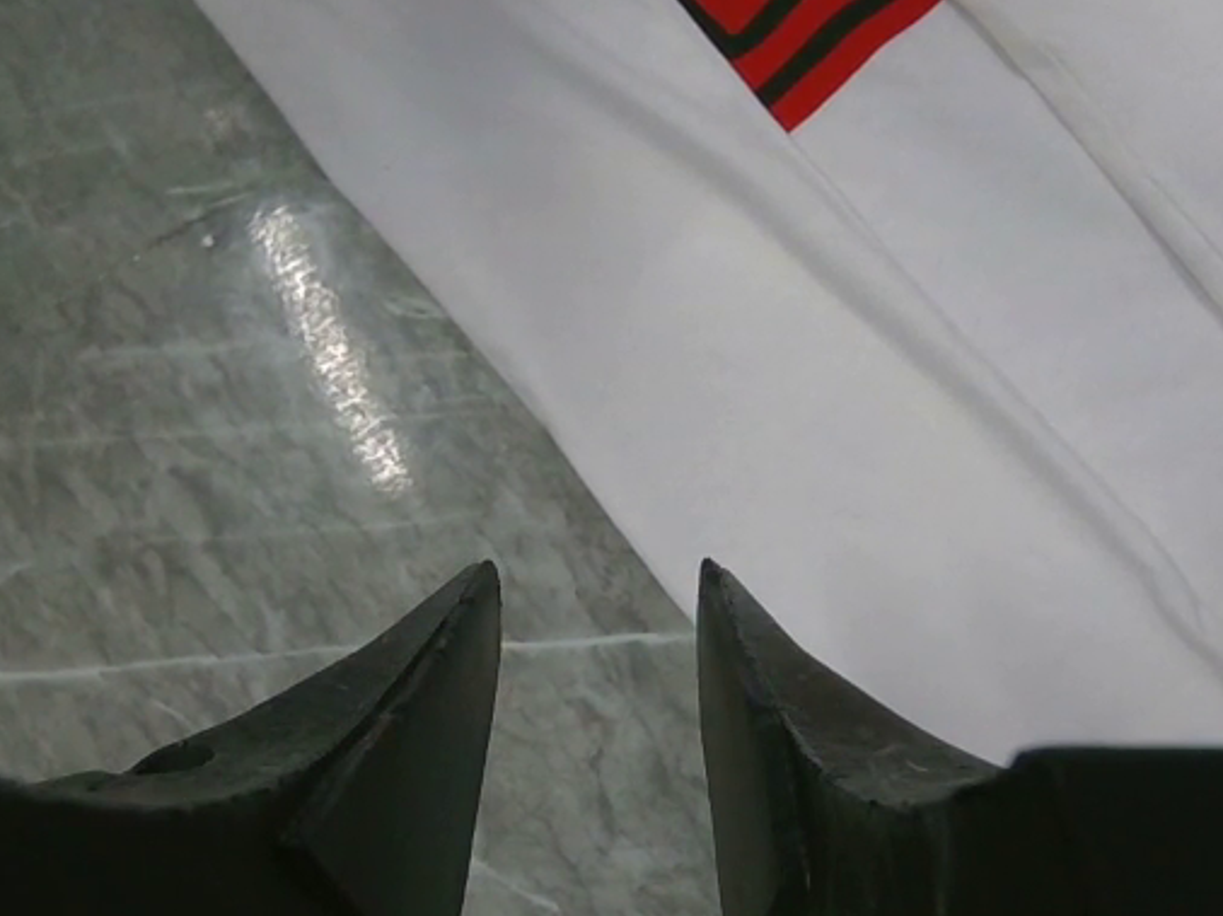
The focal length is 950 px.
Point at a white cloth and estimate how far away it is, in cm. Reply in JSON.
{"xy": [880, 358], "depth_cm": 28.8}
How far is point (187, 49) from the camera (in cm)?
31.9
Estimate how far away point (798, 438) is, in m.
0.290
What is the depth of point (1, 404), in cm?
32.5
